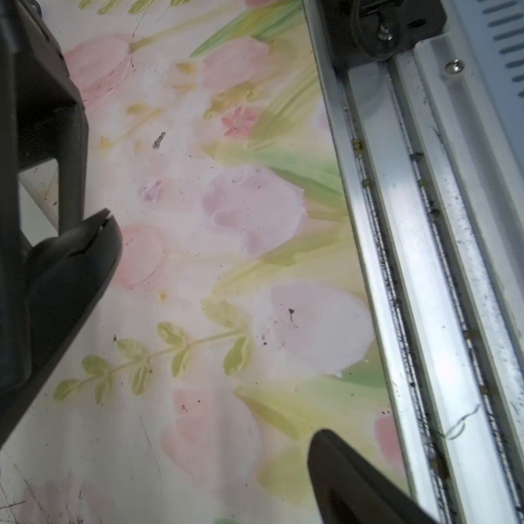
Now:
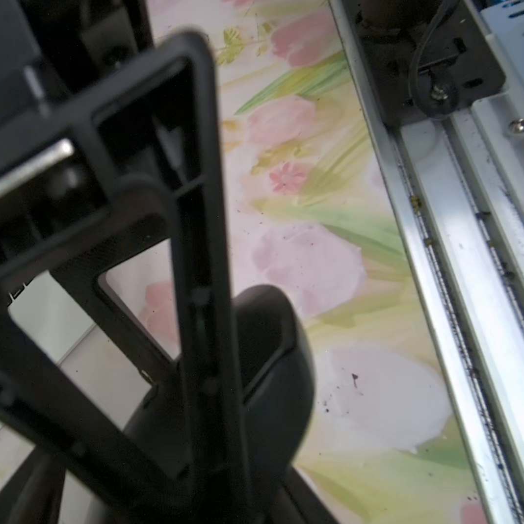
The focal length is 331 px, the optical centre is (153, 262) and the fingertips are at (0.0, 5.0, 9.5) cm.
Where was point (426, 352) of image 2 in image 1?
[356, 285]
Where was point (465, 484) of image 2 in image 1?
[381, 401]
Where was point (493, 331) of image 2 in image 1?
[415, 264]
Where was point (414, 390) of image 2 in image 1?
[343, 321]
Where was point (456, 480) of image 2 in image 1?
[373, 398]
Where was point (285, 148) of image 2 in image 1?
[238, 92]
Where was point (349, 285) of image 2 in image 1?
[290, 226]
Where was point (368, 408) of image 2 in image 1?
[301, 339]
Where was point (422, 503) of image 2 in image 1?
[343, 420]
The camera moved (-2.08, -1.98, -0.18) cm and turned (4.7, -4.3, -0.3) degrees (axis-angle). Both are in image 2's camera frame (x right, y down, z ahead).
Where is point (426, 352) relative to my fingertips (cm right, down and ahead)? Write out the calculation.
Match in image 1: (356, 285)
Lens distortion: small, but non-square pixels can throw off triangulation
Depth: about 20.1 cm
Right of the camera: about 16.6 cm
Down from the camera: about 5.1 cm
From the fingertips = (right, down, depth) - fingertips = (16.6, 5.1, 20.1) - (0.0, 5.0, 9.5) = (16.6, 0.1, 10.6) cm
Is that point where the fingertips would close? no
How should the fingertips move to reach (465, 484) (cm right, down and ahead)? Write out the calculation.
Match in image 1: (381, 401)
Lens distortion: small, but non-square pixels can throw off triangulation
Depth: about 17.5 cm
Right of the camera: about 16.5 cm
Down from the camera: about 11.0 cm
From the fingertips = (right, down, depth) - fingertips = (16.5, 11.0, 17.5) - (0.0, 5.0, 9.5) = (16.5, 6.0, 8.0) cm
Is that point where the fingertips would close? no
